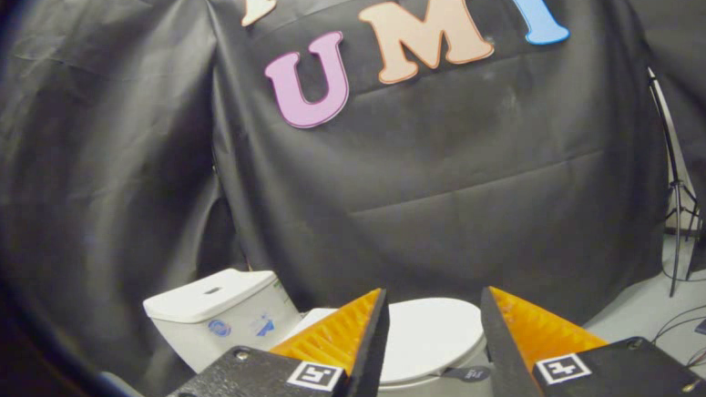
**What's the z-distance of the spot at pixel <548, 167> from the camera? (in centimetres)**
61.9 centimetres

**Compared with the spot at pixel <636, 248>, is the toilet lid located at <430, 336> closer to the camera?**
Yes

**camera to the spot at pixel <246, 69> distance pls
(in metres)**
0.941 metres

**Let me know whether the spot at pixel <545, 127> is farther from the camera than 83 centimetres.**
No

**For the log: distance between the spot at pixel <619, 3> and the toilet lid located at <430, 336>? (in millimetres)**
1258 millimetres

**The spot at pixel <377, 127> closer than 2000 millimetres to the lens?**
Yes

